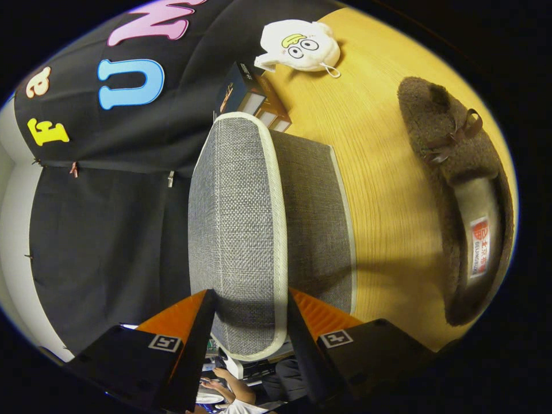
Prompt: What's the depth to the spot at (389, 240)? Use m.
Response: The depth is 0.201 meters.

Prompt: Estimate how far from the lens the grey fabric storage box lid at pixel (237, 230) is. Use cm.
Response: Looks like 13.0 centimeters.

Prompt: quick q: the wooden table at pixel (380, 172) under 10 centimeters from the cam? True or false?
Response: false

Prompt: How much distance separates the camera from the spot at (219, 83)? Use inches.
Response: The spot at (219, 83) sits about 22.8 inches away.

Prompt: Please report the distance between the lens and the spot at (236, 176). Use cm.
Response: That's 13.8 centimeters.

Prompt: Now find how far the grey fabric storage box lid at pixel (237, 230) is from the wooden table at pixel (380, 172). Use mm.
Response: 201 millimeters or so.

